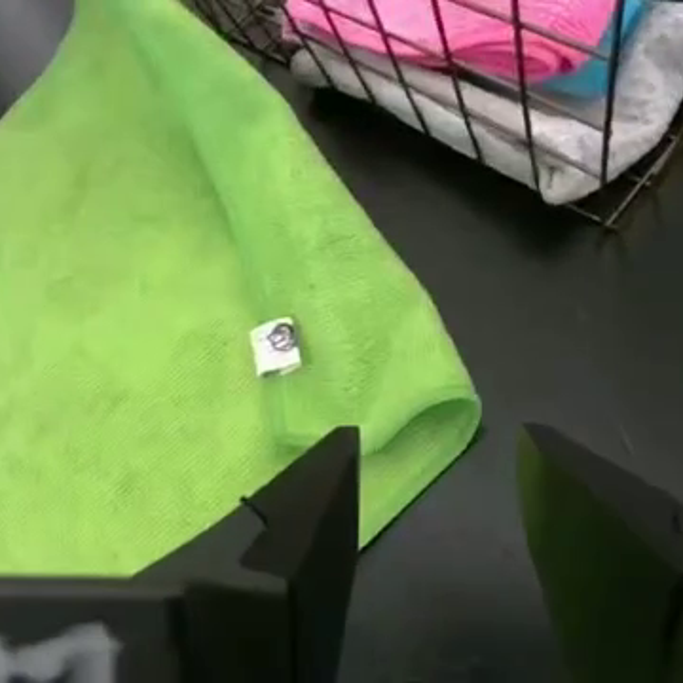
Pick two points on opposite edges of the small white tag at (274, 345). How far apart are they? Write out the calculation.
True size: about 2.0 cm
Endpoints: (271, 321), (278, 372)
Size in the image = sqrt((278 - 271)^2 + (372 - 321)^2) = 51 px
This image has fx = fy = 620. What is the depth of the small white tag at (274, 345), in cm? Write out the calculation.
Depth = focal length * true size / size in the image = 620 * 2.0 / 51 = 24.3 cm
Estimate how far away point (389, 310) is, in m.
0.22
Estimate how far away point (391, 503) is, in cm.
20.8
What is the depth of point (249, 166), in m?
0.25
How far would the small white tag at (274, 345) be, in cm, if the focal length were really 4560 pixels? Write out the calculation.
Depth = focal length * true size / size in the image = 4560 * 2.0 / 51 = 178.8 cm
